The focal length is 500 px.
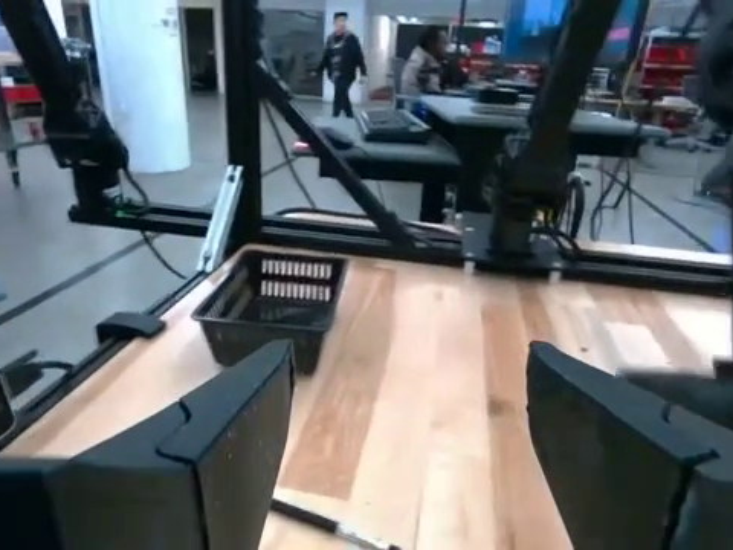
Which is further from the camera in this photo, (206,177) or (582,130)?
(206,177)

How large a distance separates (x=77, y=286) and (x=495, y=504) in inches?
104.02

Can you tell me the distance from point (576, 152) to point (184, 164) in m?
3.874

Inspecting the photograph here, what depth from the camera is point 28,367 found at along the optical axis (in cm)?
35.2

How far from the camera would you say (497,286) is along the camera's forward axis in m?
0.611

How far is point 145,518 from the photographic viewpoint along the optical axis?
0.048 m

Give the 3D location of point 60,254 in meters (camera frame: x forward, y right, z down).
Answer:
(2.719, -1.706, -0.115)

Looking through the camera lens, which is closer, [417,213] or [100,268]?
[417,213]

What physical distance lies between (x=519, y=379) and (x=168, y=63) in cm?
428.5

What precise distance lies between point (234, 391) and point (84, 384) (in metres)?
0.379

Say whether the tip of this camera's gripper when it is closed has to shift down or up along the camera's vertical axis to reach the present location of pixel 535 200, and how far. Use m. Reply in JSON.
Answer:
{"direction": "up", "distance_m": 0.111}

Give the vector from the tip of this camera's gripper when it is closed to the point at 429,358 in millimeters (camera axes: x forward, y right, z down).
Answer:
(345, 49, 57)

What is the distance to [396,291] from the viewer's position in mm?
582

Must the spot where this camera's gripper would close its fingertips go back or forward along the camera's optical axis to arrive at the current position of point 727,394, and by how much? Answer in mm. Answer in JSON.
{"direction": "forward", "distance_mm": 86}

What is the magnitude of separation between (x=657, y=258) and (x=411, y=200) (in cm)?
54.4

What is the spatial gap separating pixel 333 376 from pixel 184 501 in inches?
14.56

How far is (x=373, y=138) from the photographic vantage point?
1153 mm

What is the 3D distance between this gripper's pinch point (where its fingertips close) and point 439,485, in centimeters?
24.1

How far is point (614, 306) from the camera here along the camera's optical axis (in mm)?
574

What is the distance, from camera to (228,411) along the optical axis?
71mm

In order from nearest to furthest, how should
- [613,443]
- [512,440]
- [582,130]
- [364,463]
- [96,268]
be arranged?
[613,443], [364,463], [512,440], [582,130], [96,268]

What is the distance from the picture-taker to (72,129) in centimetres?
67.8

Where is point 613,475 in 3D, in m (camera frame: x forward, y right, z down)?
(0.072, 0.036, 0.029)

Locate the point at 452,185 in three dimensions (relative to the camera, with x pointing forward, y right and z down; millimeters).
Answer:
(1093, 189, -196)

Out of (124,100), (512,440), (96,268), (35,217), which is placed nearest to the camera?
(512,440)

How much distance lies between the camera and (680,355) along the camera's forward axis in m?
0.481

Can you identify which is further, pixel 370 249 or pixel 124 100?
pixel 124 100
